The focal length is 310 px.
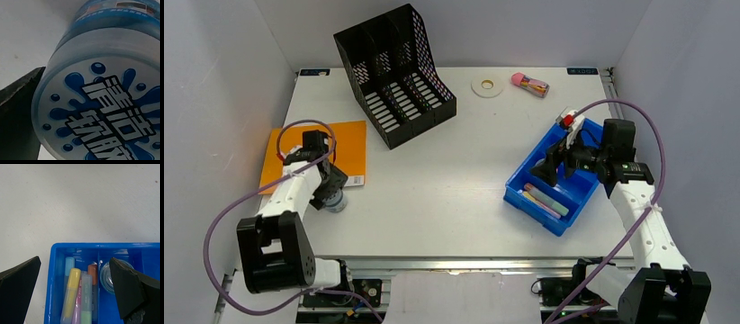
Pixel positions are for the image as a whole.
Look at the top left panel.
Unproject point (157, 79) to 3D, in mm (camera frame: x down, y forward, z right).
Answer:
(0, 107, 28)

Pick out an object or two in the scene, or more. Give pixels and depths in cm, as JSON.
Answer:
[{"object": "small round jar", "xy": [112, 125], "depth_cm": 12.0}]

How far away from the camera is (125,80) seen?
108mm

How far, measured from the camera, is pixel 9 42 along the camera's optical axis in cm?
20.1

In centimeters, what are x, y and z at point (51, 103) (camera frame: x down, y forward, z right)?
(0.8, 11.8, -1.0)

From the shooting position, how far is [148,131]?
119 millimetres

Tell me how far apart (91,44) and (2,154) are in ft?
0.147

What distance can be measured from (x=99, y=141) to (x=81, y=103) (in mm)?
20

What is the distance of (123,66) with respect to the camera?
0.346 ft

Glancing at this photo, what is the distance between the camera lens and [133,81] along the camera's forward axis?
0.108 metres

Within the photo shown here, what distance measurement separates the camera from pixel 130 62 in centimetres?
10.5

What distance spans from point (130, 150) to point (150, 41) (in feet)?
0.146

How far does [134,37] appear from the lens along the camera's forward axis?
113 mm

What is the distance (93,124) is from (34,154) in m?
0.028

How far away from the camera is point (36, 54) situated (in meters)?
0.203
